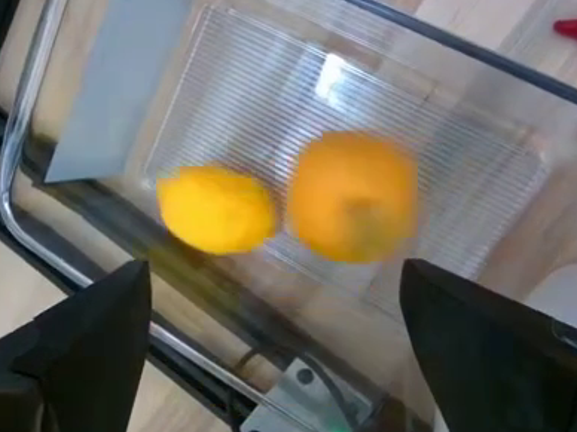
A gripper closing on the lemon needs an opening of about 6 cm.
For the lemon versus the orange, the deeper object is the lemon.
